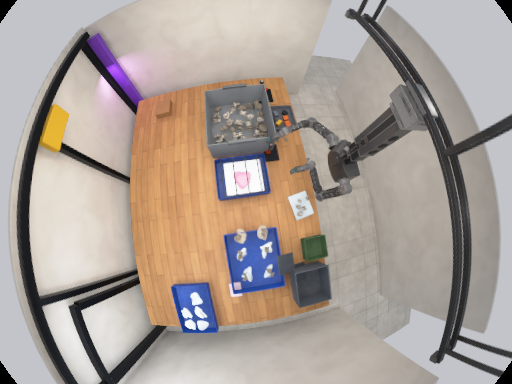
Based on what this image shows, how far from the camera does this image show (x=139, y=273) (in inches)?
75.10

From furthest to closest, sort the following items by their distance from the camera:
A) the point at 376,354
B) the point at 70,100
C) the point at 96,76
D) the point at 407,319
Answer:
1. the point at 407,319
2. the point at 96,76
3. the point at 376,354
4. the point at 70,100

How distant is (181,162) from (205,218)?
30.84 inches

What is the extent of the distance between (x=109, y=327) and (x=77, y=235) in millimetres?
1093

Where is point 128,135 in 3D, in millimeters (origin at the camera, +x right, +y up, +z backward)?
(-2085, 924, -2425)

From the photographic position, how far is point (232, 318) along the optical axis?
187.4 centimetres

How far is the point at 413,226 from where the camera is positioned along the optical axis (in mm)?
1955

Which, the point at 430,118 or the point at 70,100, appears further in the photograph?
the point at 70,100

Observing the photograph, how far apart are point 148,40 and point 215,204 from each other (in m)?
2.391

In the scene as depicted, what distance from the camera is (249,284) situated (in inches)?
77.36

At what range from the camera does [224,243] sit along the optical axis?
2.051 meters

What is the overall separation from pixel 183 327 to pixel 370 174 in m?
3.780

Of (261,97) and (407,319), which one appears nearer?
(261,97)

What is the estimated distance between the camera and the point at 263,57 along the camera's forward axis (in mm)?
2322

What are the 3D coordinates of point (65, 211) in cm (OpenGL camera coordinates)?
(-182.6, -18.7, -108.6)

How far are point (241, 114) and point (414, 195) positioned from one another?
2675 mm

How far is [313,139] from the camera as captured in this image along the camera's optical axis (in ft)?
10.395

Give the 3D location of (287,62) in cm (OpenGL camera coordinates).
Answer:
(51.3, 210.7, -246.6)

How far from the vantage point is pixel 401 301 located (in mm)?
2043

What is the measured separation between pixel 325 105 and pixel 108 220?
422.4cm

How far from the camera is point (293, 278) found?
181.5 cm

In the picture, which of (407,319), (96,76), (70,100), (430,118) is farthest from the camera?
(407,319)

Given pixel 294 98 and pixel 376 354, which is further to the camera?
pixel 294 98
